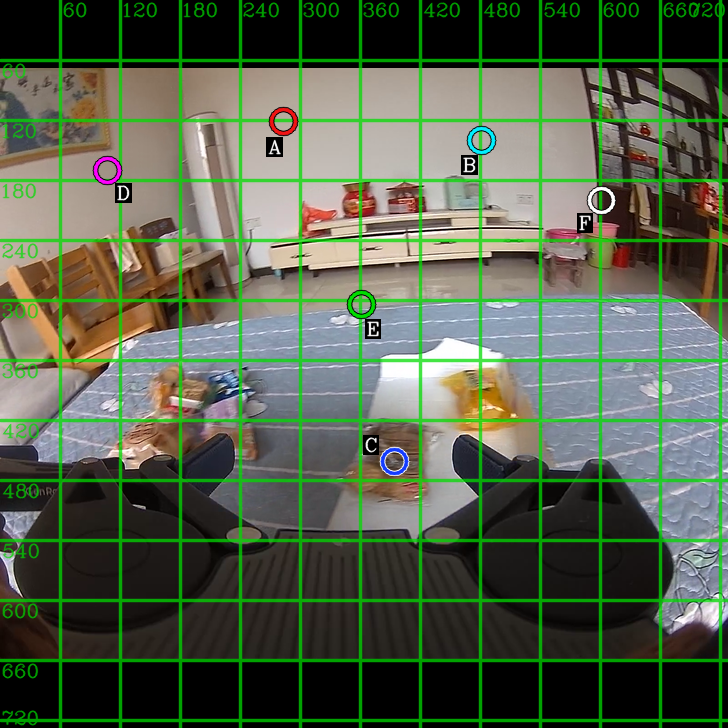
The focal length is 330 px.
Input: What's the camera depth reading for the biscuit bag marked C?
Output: 0.8 feet
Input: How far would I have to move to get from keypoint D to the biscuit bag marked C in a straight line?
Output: 8.3 feet
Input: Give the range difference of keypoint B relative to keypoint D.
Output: 1.4 feet
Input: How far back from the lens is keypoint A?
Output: 7.4 feet
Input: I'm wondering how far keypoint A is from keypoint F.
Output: 8.9 feet
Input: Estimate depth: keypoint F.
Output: 6.6 feet
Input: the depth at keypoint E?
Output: 6.6 feet
